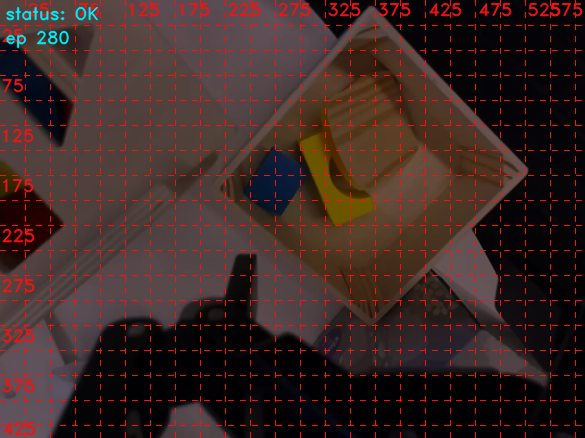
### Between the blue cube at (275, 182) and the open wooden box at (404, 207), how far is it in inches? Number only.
3.8

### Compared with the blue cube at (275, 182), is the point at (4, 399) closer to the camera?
No.

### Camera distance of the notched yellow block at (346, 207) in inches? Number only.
11.3

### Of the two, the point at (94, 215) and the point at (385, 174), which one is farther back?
point at (385, 174)

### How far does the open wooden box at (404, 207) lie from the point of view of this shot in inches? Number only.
12.6

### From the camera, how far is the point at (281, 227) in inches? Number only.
11.8

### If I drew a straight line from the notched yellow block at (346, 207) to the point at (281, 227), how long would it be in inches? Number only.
1.8

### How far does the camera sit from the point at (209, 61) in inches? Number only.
11.5

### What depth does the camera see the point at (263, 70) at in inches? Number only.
11.6

